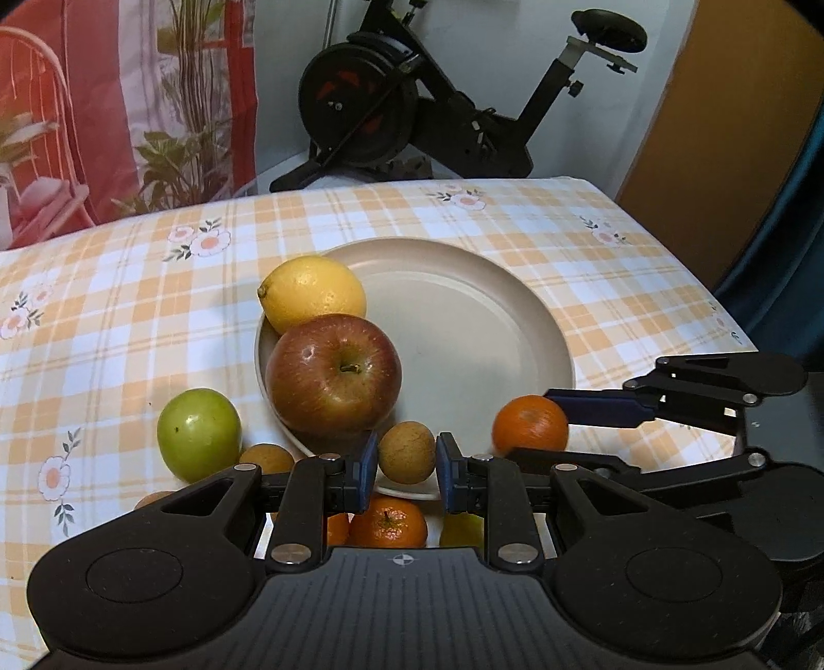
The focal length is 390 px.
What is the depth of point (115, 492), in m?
0.161
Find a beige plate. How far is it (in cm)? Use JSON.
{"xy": [476, 340], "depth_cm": 26.2}
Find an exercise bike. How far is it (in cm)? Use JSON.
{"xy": [361, 105], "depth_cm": 107.3}
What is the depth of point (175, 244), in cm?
29.4
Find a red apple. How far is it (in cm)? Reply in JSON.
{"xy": [333, 370], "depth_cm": 16.5}
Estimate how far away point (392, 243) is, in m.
0.283
